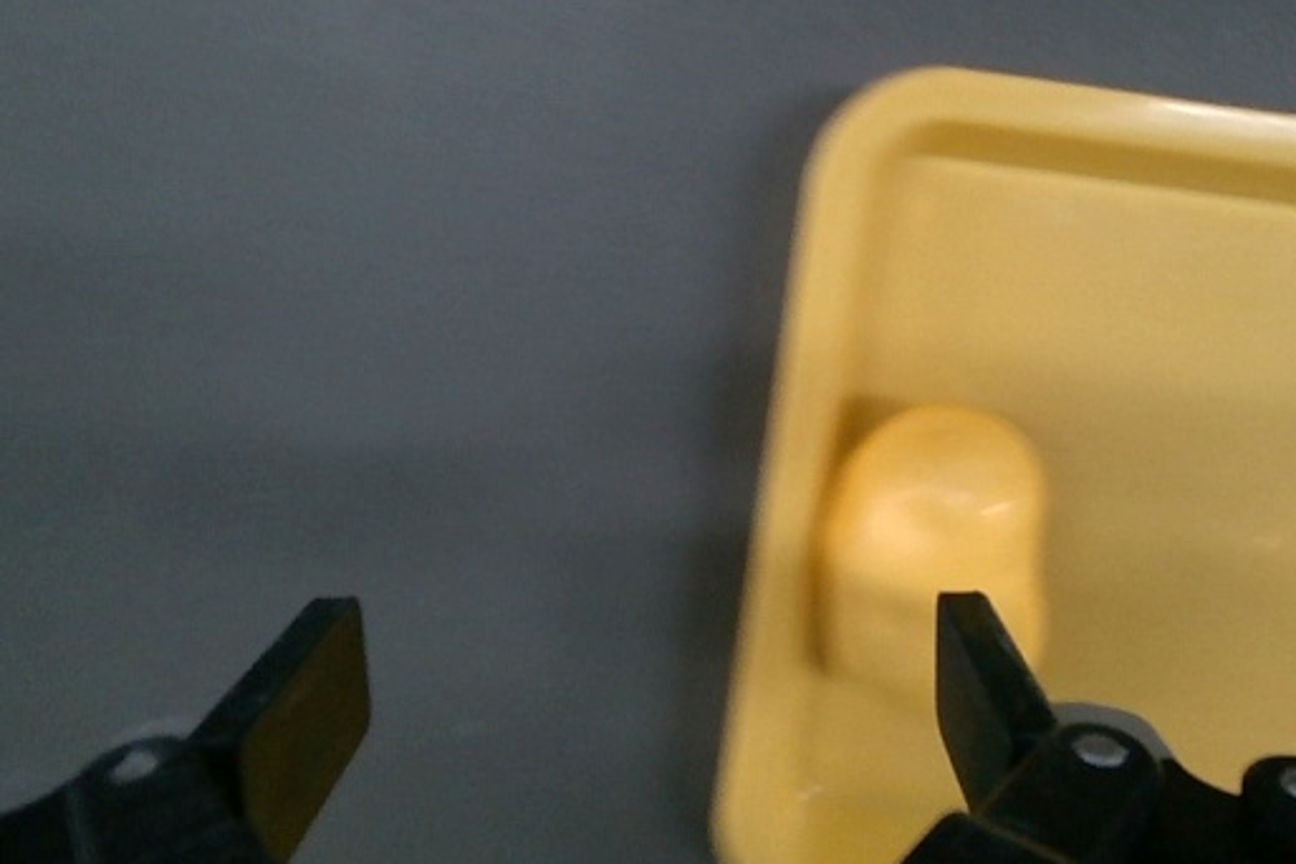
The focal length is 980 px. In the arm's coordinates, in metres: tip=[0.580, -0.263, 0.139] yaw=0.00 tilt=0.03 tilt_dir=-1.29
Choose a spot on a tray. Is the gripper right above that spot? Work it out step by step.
Tray: at (1264, 354)
Going straight down, the gripper lands at: (679, 431)
Gap right in the picture ≈ 0.184 m
Gap up in the picture ≈ 0.022 m
Picture right, in the arm's axes = (cos(yaw), sin(yaw)) = (cos(0.00), sin(0.00)) = (1.000, 0.000)
Picture up, in the arm's axes = (-sin(yaw), cos(yaw)) = (0.000, 1.000)
Move = gap right × picture right + gap up × picture up = 0.184 × (1.000, 0.000) + 0.022 × (0.000, 1.000) = (0.184, 0.022) m
Target = tip + move = (0.580, -0.263) + (0.184, 0.022) = (0.764, -0.241) m
Length of the move = √(0.184² + 0.022²) = 0.185 m
Lined up (within 0.02 m)? 0.185 ≥ 0.02, so no
